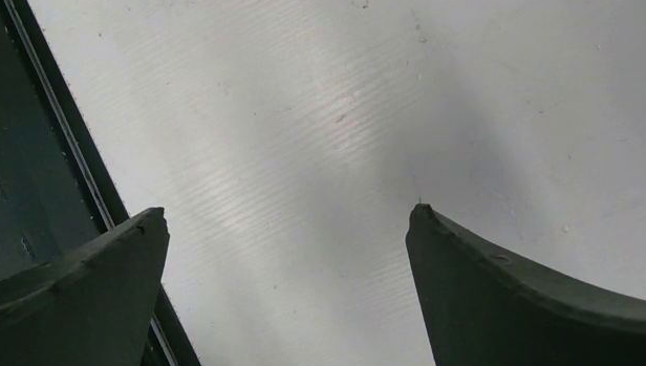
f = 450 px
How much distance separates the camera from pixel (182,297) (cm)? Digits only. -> 32.2
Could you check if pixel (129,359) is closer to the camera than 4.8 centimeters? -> No.
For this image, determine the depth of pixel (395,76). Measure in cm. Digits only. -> 28.8
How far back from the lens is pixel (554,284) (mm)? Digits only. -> 87
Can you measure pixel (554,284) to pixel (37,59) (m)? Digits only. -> 0.365
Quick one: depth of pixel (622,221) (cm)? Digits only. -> 28.1
